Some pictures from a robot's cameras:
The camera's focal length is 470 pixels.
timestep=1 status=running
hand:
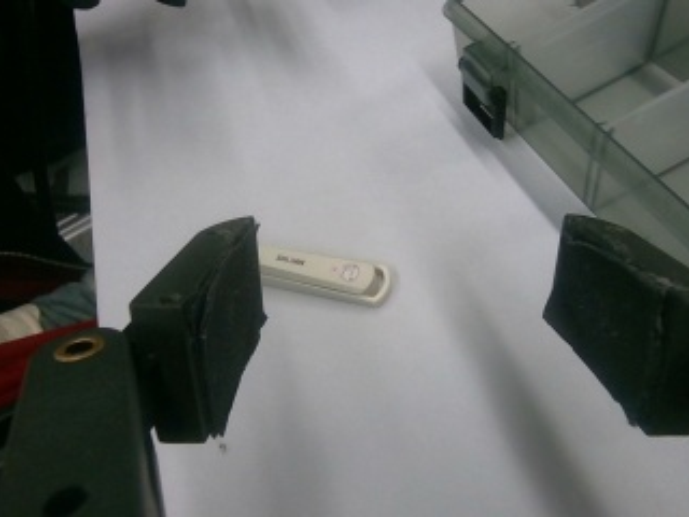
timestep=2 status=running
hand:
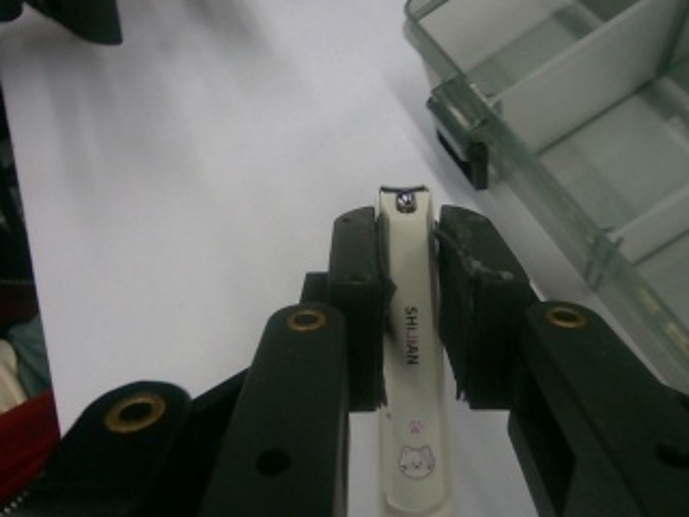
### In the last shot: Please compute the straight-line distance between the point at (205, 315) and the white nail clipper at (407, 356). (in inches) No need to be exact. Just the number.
5

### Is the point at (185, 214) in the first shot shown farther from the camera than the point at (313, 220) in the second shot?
Yes.

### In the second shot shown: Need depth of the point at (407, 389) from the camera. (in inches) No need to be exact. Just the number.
4

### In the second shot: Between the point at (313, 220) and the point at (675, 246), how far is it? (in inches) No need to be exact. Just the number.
5

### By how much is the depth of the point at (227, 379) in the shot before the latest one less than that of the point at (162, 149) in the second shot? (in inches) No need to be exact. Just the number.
6

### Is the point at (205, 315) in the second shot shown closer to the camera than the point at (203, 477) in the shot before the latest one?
No.

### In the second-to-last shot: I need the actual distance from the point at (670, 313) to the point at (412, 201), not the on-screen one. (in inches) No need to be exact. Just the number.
5

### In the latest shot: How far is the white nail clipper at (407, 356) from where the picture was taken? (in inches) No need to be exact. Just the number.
4

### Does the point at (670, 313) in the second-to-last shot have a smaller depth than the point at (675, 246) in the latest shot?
Yes.

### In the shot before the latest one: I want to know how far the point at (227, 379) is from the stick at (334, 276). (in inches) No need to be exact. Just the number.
4

